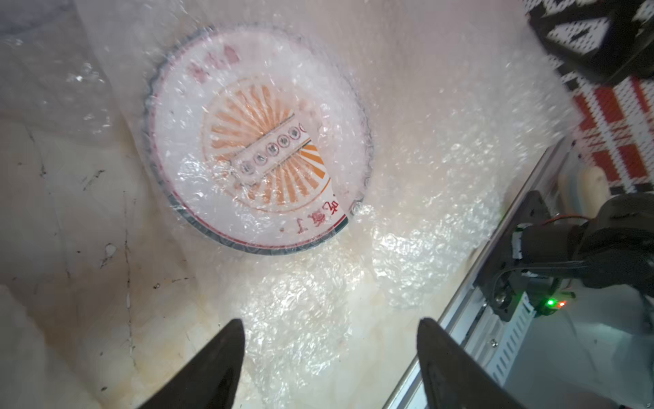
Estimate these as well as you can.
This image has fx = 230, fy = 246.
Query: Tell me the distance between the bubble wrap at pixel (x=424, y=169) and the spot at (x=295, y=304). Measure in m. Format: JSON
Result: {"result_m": 0.198}
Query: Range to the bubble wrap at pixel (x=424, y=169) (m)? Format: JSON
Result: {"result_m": 0.269}
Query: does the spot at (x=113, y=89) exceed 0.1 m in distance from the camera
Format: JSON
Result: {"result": true}
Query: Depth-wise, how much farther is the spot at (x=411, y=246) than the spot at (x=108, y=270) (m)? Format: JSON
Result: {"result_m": 0.101}
